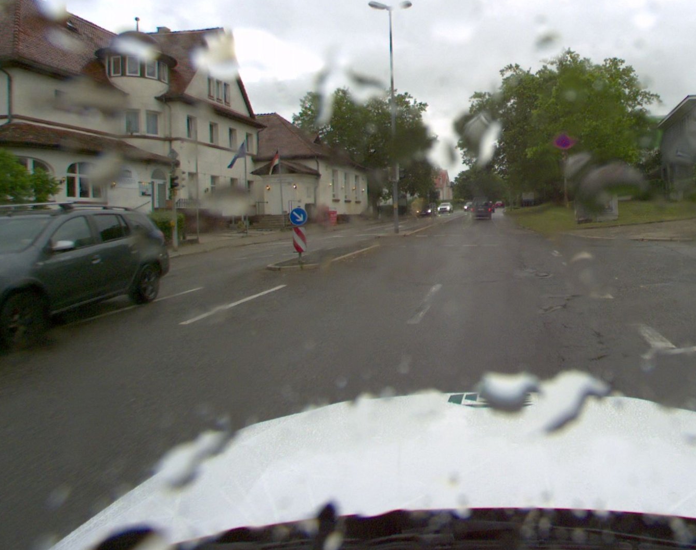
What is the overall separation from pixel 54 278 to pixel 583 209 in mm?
21816

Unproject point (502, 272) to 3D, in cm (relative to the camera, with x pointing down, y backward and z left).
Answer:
(-1, -1027, -325)

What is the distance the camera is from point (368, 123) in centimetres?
5256

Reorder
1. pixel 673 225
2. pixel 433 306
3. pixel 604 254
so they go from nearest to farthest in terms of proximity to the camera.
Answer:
pixel 433 306 < pixel 604 254 < pixel 673 225

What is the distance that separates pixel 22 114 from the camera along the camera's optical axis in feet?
87.8

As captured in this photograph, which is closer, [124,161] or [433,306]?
[433,306]

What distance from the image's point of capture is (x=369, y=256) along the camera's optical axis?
1308cm

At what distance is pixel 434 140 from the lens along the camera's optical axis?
53972mm

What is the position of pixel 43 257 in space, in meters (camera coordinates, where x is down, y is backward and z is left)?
(-0.27, -7.07, 3.37)

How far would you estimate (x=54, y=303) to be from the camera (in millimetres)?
7095

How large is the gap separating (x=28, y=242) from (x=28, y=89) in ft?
78.1

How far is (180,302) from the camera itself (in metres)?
9.08

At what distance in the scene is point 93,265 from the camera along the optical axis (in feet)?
25.4

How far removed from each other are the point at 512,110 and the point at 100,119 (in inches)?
1190

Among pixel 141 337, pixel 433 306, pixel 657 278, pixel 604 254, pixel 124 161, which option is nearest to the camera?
pixel 141 337

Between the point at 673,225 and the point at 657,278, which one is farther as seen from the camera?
the point at 673,225

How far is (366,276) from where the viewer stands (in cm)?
1081

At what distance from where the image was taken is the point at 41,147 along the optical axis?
25080 millimetres

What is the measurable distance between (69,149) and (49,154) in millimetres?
770

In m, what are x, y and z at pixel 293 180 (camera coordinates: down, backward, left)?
(-6.67, -37.55, 3.52)

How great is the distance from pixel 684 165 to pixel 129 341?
4639cm

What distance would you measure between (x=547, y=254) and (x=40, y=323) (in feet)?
35.1

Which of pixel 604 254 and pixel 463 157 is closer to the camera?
pixel 604 254
